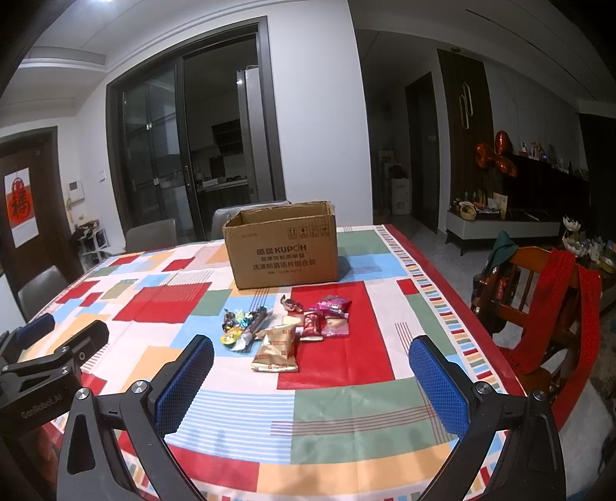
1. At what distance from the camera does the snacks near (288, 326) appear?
349 mm, roughly.
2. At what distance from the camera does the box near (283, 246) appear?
481 mm, roughly.
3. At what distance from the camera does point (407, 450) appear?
180 mm, roughly.
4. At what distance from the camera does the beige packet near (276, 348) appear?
315 mm, roughly.
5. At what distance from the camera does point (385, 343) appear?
336 mm, roughly.
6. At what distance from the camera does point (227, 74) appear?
2429 mm, roughly.
